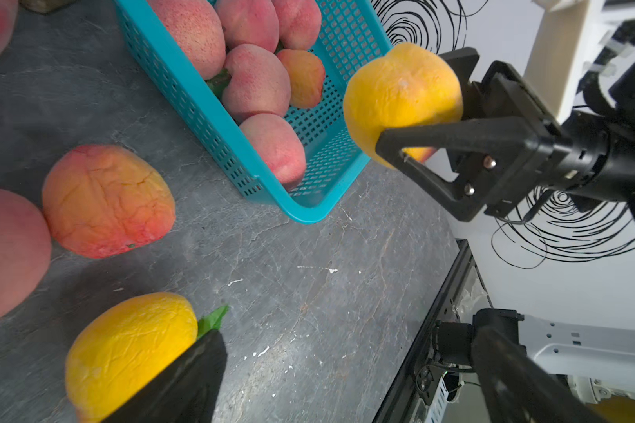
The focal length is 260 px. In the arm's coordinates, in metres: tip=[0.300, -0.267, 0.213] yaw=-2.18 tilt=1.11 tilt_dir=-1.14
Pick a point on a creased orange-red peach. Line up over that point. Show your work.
Creased orange-red peach: at (107, 195)
Spot straight below the gripper: (177, 325)
Gap right in the image ≈ -0.075 m
Gap up in the image ≈ 0.074 m
Image right, in the arm's axes = (cos(yaw), sin(yaw)) = (cos(-2.18), sin(-2.18)) = (-0.572, -0.820)
Image up, in the arm's axes = (-sin(yaw), cos(yaw)) = (0.820, -0.572)
Move = gap right × image right + gap up × image up = -0.075 × (-0.572, -0.820) + 0.074 × (0.820, -0.572) = (0.104, 0.019) m
New position = tip + move = (0.300, -0.267) + (0.104, 0.019) = (0.404, -0.248) m
Length of the move = √(0.104² + 0.019²) = 0.106 m
Already lined up (within 0.02 m)? 0.106 ≥ 0.02, so no
